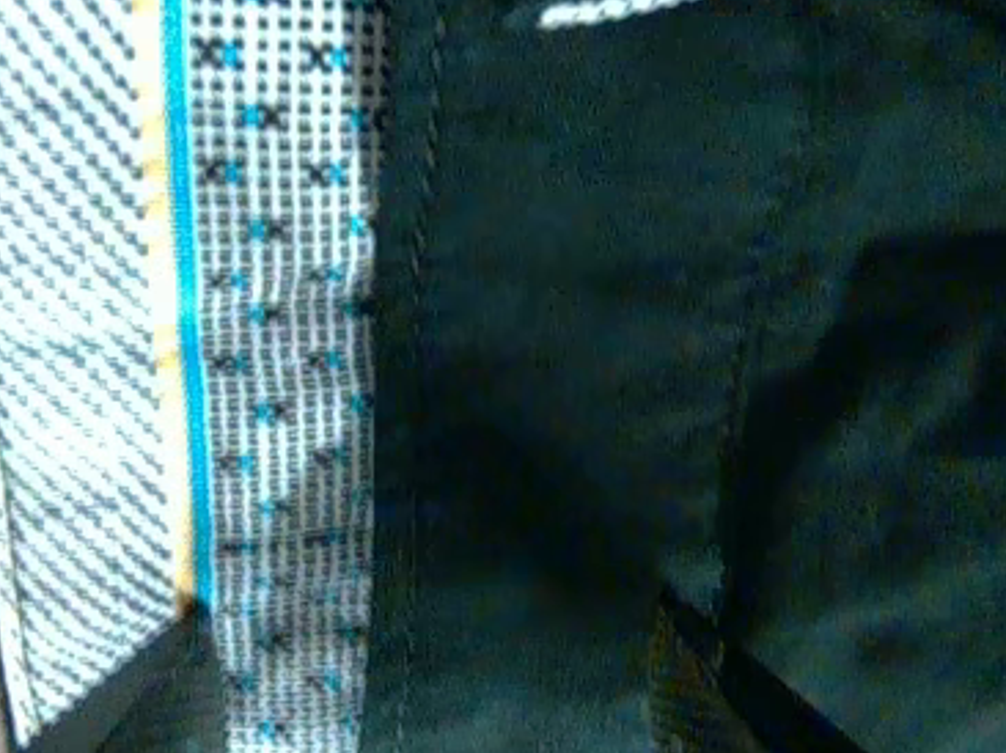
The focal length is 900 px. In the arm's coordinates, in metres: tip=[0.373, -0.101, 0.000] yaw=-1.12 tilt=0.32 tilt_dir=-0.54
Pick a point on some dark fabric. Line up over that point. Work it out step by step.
Dark fabric: at (853, 262)
Spot straight below the gripper: (420, 623)
Gap right in the image ≈ 0.058 m
Gap up in the image ≈ 0.037 m
Image right, in the arm's axes = (cos(yaw), sin(yaw)) = (cos(-1.12), sin(-1.12)) = (0.436, -0.900)
Image up, in the arm's axes = (-sin(yaw), cos(yaw)) = (0.900, 0.436)
Move = gap right × image right + gap up × image up = 0.058 × (0.436, -0.900) + 0.037 × (0.900, 0.436) = (0.059, -0.036) m
Target = tip + move = (0.373, -0.101) + (0.059, -0.036) = (0.432, -0.137) m
Distance to move = √(0.059² + (-0.036)²) = 0.069 m
Already lined up (within 0.02 m)? 0.069 ≥ 0.02, so no
